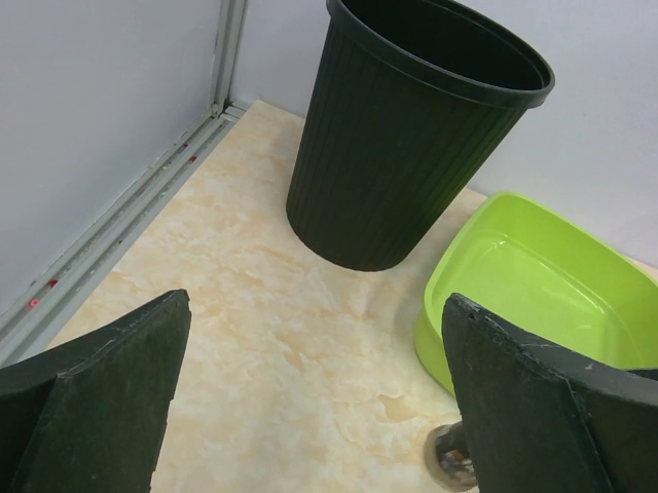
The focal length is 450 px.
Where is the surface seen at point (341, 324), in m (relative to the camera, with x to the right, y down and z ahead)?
(0.014, 0.087, 0.499)

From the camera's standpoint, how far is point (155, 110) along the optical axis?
591mm

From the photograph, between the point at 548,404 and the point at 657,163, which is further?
the point at 657,163

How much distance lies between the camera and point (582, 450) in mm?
72

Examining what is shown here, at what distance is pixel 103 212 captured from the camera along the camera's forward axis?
55.7 centimetres

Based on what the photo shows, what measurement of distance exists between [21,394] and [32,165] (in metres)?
0.41

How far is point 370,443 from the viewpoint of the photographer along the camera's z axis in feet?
1.37

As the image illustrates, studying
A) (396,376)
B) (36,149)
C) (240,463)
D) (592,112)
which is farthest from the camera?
(592,112)

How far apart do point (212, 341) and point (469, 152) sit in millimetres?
309

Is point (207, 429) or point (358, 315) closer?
point (207, 429)

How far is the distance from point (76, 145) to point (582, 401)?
500mm

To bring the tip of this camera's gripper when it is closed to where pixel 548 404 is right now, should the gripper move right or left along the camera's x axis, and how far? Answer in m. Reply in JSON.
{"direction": "right", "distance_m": 0.046}

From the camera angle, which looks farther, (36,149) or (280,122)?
(280,122)

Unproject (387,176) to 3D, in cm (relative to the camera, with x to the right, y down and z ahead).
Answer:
(5.7, -7.0, 44.8)

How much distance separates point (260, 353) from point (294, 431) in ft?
0.27

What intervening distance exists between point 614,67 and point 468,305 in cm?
66.5

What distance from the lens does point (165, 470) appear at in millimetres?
345

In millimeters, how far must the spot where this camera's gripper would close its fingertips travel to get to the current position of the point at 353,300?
383

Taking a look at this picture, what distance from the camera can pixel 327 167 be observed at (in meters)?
0.48

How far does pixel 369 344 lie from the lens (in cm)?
49.3

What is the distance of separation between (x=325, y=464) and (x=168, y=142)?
1.682 feet

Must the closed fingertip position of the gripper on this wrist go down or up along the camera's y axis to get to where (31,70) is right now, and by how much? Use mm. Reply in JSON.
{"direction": "up", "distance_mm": 163}

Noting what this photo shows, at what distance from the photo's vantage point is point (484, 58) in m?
0.52

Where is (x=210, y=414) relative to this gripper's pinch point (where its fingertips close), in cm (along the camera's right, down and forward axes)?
(-9.9, 12.9, 23.7)

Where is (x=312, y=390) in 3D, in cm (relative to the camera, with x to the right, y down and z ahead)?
(-1.7, 14.1, 43.3)

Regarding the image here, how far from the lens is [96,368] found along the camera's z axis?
86 mm

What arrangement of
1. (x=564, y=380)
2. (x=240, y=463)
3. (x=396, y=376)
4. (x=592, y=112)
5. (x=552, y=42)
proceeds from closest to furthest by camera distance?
1. (x=564, y=380)
2. (x=240, y=463)
3. (x=396, y=376)
4. (x=552, y=42)
5. (x=592, y=112)
